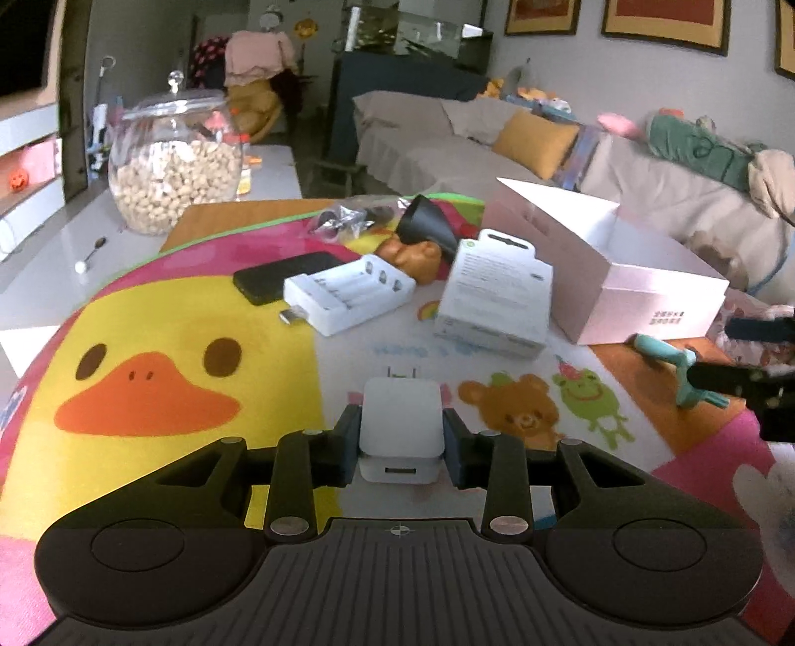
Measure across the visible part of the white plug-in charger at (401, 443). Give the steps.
Actual size ≈ 4.1 cm
Edge pixels: (400, 484), (403, 378)
Apparent size = √((403 - 400)² + (484 - 378)²) = 106 px
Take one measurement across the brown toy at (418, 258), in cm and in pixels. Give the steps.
Actual size ≈ 4.8 cm
Edge pixels: (388, 237), (440, 273)
Apparent size = √((440 - 388)² + (273 - 237)²) = 63 px
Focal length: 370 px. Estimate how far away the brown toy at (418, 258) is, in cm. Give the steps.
Distance from the camera = focal length · actual size / apparent size = 370 · 4.8 / 63 = 28.2 cm
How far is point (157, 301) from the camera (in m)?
0.22
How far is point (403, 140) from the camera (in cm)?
151.7
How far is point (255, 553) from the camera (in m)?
0.05
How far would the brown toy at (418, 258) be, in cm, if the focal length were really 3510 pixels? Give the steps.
Distance from the camera = focal length · actual size / apparent size = 3510 · 4.8 / 63 = 267.4 cm
